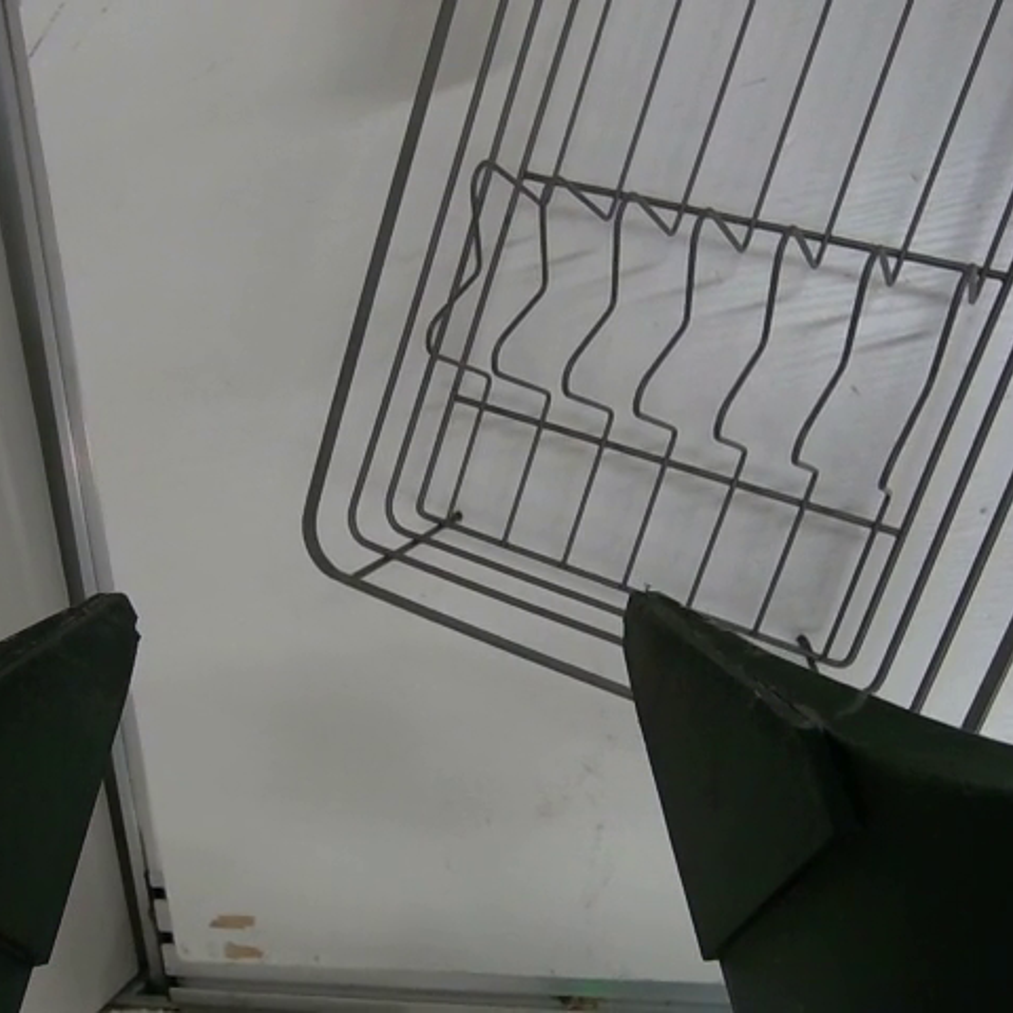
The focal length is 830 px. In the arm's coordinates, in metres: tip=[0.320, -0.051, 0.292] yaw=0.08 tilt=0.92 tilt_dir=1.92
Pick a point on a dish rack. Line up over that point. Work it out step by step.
Dish rack: pixel (701, 338)
Spot straight below the gripper: (578, 542)
Gap right in the picture ≈ 0.058 m
Gap up in the picture ≈ 0.095 m
Picture right, in the arm's axes = (cos(yaw), sin(yaw)) = (cos(0.08), sin(0.08)) = (0.997, 0.080)
Picture up, in the arm's axes = (-sin(yaw), cos(yaw)) = (-0.080, 0.997)
Move = gap right × picture right + gap up × picture up = 0.058 × (0.997, 0.080) + 0.095 × (-0.080, 0.997) = (0.050, 0.099) m
New position = tip + move = (0.320, -0.051) + (0.050, 0.099) = (0.370, 0.048) m
Length of the move = √(0.050² + 0.099²) = 0.111 m
Lined up already (within 0.02 m)? 0.111 ≥ 0.02, so no
